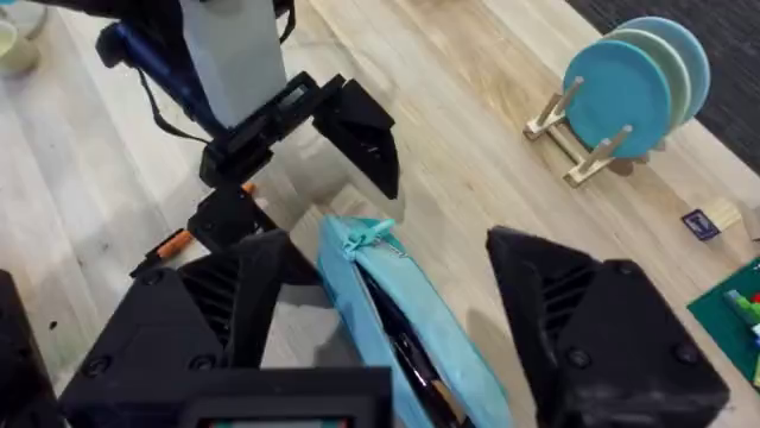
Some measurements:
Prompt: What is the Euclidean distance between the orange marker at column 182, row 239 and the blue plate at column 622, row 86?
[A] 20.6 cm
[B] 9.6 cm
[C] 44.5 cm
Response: C

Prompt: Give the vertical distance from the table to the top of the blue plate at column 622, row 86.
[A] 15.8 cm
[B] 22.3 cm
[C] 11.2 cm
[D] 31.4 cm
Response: C

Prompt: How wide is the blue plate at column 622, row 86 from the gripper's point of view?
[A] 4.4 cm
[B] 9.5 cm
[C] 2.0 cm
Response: B

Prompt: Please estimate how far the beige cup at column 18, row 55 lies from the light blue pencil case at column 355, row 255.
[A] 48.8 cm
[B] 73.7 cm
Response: A

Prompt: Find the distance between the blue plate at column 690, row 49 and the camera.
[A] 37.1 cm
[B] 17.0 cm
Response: A

